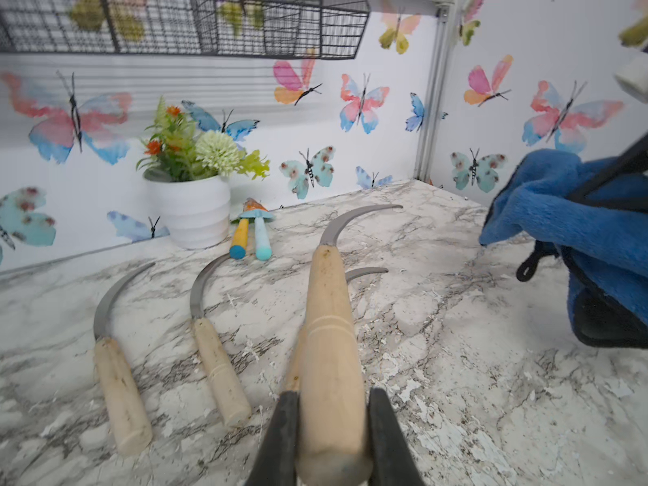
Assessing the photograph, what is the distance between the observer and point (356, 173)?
2.372 feet

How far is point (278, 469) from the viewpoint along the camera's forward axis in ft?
0.21

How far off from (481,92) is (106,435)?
839mm

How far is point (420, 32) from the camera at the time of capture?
0.65 meters

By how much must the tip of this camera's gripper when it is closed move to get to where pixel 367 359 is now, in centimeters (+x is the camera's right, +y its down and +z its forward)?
(4.7, 6.5, 19.5)

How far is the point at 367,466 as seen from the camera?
71 millimetres

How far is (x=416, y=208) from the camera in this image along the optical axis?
612 millimetres

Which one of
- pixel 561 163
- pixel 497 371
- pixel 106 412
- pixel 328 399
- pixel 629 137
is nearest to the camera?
pixel 328 399

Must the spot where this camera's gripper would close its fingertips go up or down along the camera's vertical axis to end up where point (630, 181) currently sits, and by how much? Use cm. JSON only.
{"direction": "up", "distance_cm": 9.8}

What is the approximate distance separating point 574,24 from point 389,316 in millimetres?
588

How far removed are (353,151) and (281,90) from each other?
0.733ft

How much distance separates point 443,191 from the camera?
692 millimetres

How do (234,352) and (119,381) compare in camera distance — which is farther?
(234,352)

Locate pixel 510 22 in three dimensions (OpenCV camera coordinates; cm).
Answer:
(38.1, -42.3, 56.8)

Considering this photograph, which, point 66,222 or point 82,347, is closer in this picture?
point 82,347

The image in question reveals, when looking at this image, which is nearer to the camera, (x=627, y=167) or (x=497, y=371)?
(x=627, y=167)

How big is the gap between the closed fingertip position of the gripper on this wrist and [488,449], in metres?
0.21

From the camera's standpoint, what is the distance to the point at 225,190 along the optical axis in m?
0.45

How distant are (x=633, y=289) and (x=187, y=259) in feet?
1.66

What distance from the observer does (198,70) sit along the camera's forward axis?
473mm

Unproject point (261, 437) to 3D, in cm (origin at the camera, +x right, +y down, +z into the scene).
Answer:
(-5.2, 15.2, 22.6)

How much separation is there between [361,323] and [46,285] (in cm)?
43.5

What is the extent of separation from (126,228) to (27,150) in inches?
6.33

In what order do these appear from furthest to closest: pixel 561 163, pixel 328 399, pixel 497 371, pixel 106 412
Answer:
pixel 497 371
pixel 561 163
pixel 106 412
pixel 328 399

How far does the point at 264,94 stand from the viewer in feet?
1.78

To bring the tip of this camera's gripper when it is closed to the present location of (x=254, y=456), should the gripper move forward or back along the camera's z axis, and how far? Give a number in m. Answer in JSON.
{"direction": "forward", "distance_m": 0.119}

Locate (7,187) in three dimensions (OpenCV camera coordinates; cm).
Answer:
(-47.3, -7.7, 40.6)
